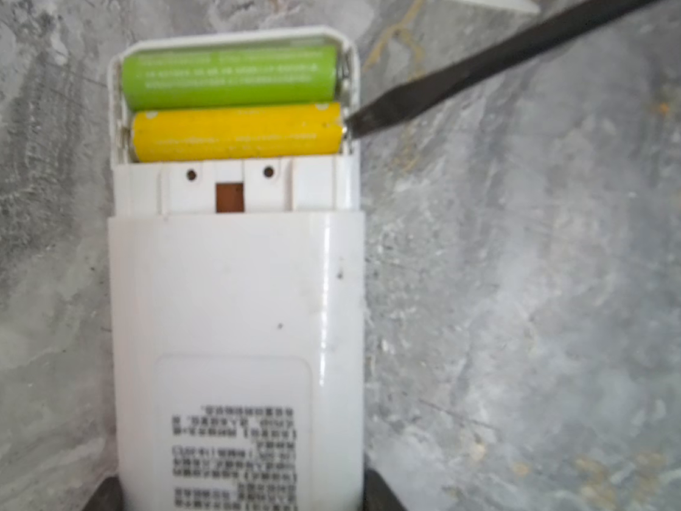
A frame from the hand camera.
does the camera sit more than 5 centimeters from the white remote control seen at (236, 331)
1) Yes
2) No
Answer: 1) Yes
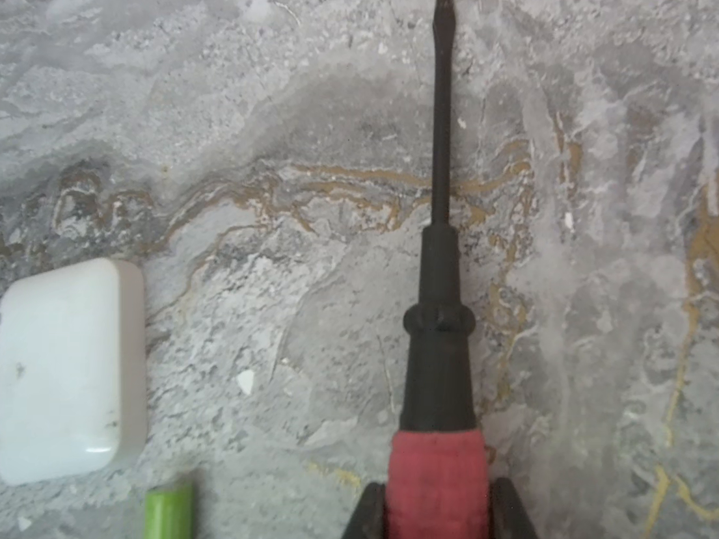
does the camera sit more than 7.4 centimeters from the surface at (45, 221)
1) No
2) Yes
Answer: 2) Yes
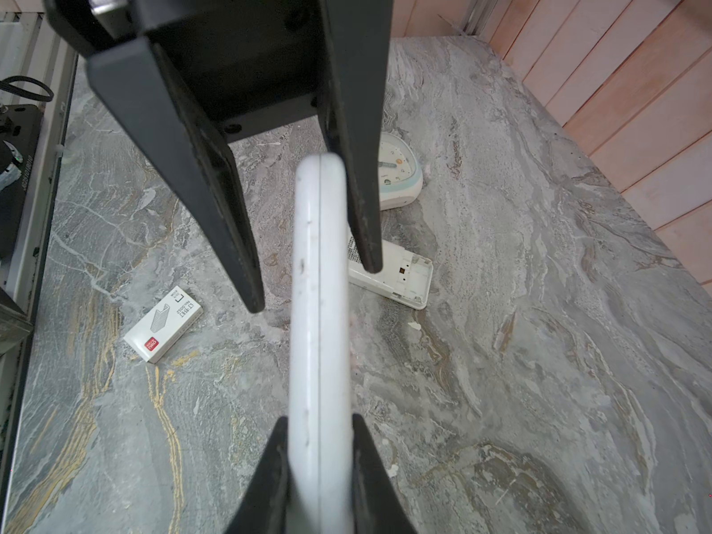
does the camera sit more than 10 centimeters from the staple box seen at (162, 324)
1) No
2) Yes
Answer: 2) Yes
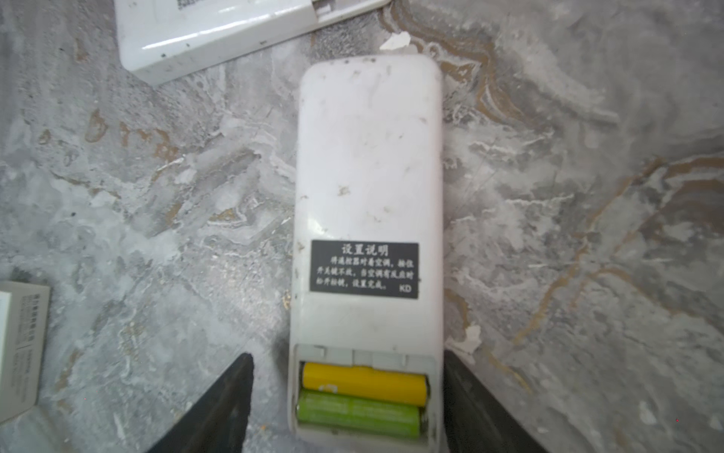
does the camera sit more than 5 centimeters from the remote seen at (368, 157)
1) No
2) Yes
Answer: 2) Yes
